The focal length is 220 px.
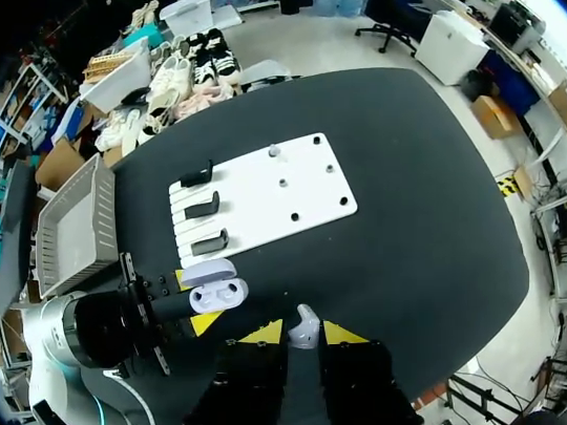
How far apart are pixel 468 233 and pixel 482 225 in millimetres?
51

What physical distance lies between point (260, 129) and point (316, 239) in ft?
0.77

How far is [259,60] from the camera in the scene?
5.238 feet

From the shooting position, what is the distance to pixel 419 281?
0.30m

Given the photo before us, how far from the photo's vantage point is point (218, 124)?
41.9 centimetres

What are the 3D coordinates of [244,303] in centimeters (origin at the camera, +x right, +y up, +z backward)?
(-6.2, -13.7, -31.3)

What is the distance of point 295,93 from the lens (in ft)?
1.41

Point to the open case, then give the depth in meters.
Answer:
[215,288], 0.168 meters

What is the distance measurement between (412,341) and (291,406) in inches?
8.98

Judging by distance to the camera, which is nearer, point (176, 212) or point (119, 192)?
point (176, 212)

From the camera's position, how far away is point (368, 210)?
34.1 cm

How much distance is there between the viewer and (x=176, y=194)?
368 mm

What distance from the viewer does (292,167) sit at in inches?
14.31

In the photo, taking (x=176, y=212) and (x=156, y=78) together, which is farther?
(x=156, y=78)

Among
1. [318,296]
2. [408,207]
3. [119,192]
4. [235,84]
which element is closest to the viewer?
[318,296]

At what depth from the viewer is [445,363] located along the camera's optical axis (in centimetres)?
24.5

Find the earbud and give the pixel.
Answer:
(303, 327)

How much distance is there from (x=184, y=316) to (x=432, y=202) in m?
0.41

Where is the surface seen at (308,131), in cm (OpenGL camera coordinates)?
(4.3, 15.2, -39.4)

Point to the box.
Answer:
(67,233)
